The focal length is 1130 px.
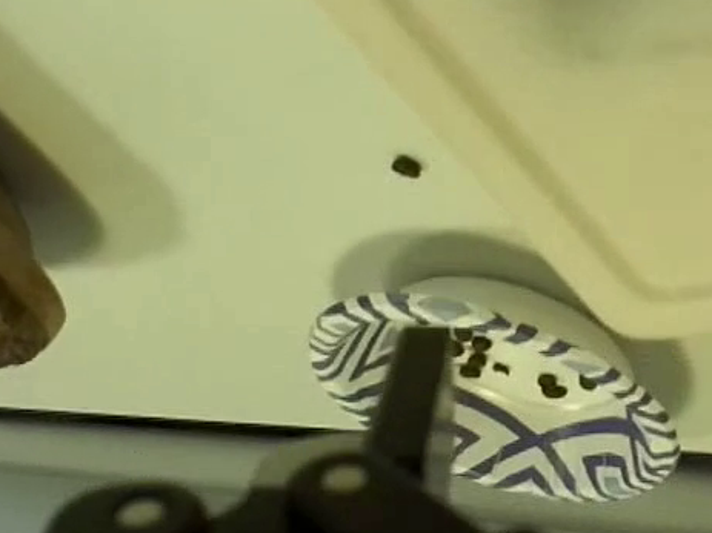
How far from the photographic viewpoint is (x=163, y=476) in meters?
0.758

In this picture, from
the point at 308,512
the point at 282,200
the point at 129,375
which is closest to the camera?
the point at 308,512

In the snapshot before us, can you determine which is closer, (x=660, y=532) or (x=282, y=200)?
(x=282, y=200)

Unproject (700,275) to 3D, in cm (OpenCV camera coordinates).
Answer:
(7.4, 0.2, 23.6)

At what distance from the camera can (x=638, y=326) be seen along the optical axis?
0.856 feet

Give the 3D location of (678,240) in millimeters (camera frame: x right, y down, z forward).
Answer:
(67, -5, 229)

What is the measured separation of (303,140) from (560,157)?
0.177 m

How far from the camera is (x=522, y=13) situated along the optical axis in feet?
0.642

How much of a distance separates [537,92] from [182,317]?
1.181 feet

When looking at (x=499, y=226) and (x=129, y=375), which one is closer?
(x=499, y=226)

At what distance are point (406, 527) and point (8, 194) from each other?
0.407 m

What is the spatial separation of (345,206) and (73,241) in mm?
161

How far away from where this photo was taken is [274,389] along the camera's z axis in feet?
1.901

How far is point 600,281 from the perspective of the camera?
0.830ft

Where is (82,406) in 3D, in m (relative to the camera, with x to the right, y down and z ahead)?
(-0.158, 0.083, 0.704)

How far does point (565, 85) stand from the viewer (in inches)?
8.08

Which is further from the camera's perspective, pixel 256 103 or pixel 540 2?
pixel 256 103

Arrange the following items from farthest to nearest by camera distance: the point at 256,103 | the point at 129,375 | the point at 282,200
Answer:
the point at 129,375 → the point at 282,200 → the point at 256,103

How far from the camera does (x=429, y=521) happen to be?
4.25 inches

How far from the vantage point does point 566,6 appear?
19.0 centimetres

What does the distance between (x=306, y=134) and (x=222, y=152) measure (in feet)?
0.139

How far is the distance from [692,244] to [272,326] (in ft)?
1.027

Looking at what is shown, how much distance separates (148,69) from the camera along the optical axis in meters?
0.389
